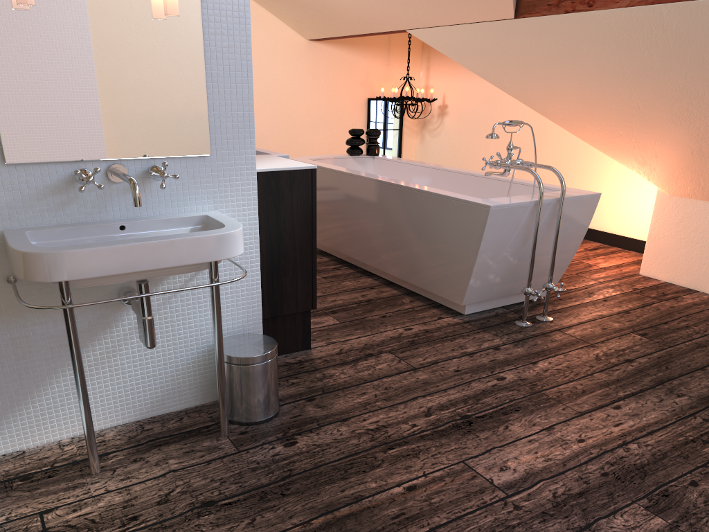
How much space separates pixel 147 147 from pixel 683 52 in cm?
264

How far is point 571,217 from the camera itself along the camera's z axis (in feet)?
10.5

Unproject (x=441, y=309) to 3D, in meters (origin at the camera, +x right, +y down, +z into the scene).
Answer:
(0.48, 0.10, 3.41)

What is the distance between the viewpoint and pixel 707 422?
2.30m

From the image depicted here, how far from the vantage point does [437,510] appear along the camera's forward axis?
5.95 feet

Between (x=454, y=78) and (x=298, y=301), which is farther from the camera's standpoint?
(x=454, y=78)

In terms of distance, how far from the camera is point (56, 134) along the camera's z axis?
5.84ft

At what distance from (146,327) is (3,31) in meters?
0.89

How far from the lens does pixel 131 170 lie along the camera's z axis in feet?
6.35

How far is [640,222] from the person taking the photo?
4645 mm

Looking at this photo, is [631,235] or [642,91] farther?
[631,235]

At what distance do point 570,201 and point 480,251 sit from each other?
0.58m

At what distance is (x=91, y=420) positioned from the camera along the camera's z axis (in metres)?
1.81

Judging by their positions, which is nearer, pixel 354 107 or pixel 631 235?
pixel 631 235

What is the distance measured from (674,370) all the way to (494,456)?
1157 mm

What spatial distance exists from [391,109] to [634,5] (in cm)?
347

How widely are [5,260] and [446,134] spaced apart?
5154 mm

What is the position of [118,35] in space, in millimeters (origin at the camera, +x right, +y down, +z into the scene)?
(-690, -745, 1795)

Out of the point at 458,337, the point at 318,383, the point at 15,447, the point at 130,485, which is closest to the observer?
the point at 130,485

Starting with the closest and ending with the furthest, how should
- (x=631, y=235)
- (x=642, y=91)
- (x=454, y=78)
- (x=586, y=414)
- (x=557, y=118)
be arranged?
(x=586, y=414) → (x=642, y=91) → (x=557, y=118) → (x=631, y=235) → (x=454, y=78)

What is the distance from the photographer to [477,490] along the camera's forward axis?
1.90 m

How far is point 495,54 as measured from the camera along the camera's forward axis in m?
4.04

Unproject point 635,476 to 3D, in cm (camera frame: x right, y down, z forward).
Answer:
(91, 60, 198)
